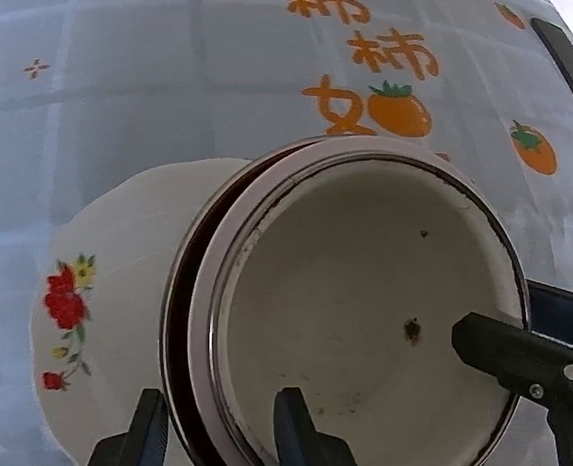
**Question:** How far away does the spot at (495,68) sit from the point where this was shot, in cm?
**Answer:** Around 39.2 centimetres.

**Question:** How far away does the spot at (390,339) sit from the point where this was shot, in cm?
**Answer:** Around 15.9 centimetres.

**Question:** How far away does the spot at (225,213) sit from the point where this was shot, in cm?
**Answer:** Around 11.2 centimetres.

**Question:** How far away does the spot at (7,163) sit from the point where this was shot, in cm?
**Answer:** Around 23.6 centimetres.

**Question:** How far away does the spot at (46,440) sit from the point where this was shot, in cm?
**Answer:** Around 18.3 centimetres.

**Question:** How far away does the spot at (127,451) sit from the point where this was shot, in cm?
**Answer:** Around 8.2 centimetres.

